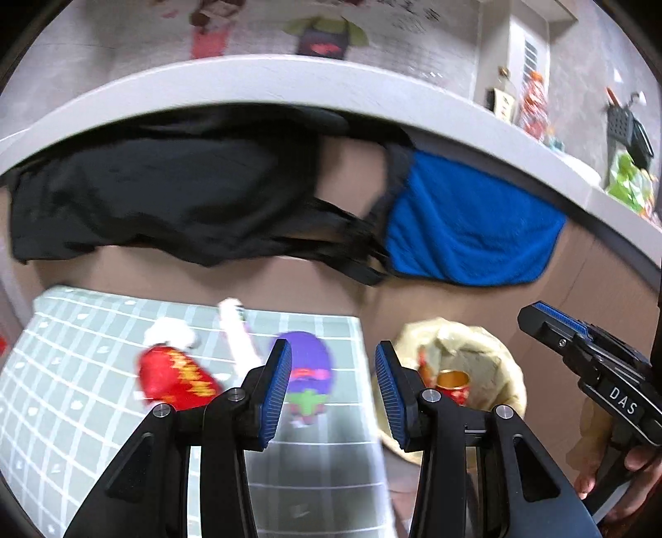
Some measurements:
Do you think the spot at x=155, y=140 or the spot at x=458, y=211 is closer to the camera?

the spot at x=155, y=140

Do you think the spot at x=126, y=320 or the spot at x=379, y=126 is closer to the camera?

the spot at x=379, y=126

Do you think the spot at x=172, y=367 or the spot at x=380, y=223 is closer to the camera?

the spot at x=172, y=367

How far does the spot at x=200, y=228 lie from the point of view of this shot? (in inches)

9.9 inches

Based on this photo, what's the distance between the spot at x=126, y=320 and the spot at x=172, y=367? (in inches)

6.7 inches

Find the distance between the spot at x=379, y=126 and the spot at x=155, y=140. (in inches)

10.0 inches

